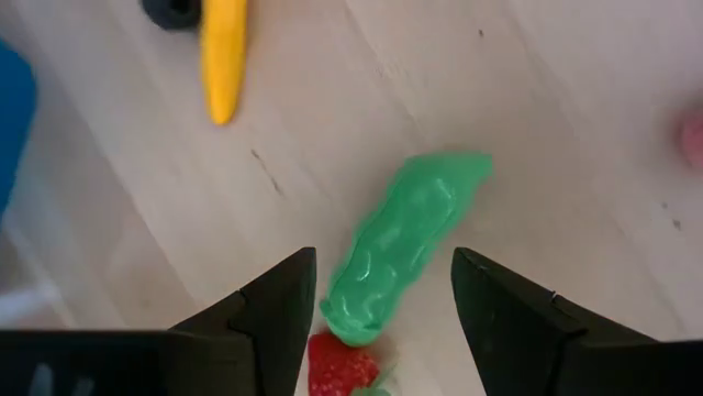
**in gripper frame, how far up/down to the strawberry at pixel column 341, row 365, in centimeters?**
5.2cm down

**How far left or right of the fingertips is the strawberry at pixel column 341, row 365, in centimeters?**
1.5cm left

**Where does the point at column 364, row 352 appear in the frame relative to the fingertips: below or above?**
below

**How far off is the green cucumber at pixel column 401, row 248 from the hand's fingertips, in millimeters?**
11mm

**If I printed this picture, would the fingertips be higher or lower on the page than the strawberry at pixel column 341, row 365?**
higher

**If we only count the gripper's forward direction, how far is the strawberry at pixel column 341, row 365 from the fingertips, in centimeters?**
1.2cm

